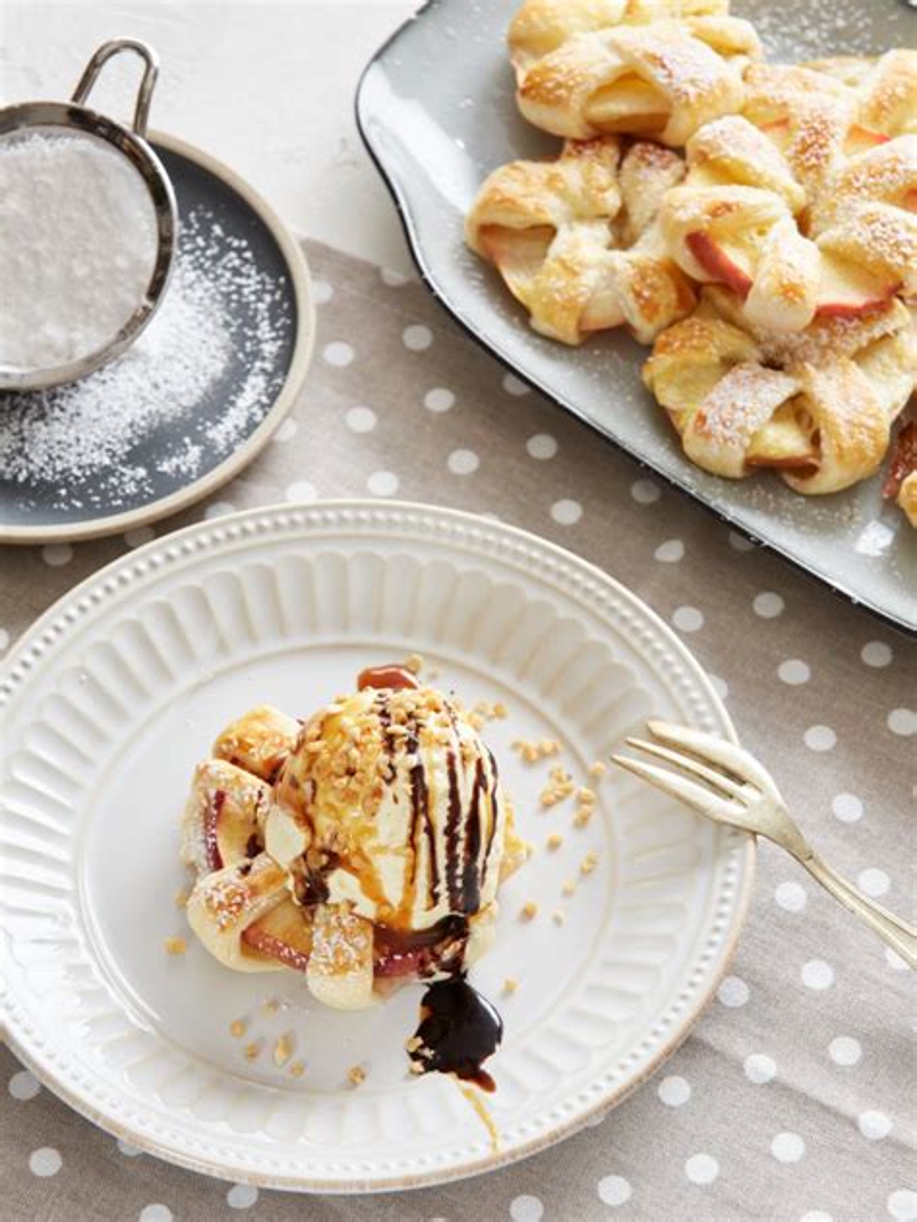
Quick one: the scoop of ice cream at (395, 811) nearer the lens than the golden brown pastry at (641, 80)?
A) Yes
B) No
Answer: A
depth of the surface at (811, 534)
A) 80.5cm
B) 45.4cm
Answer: A
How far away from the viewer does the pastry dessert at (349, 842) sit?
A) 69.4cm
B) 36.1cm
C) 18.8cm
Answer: A
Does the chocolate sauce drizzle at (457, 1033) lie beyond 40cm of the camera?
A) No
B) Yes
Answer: B
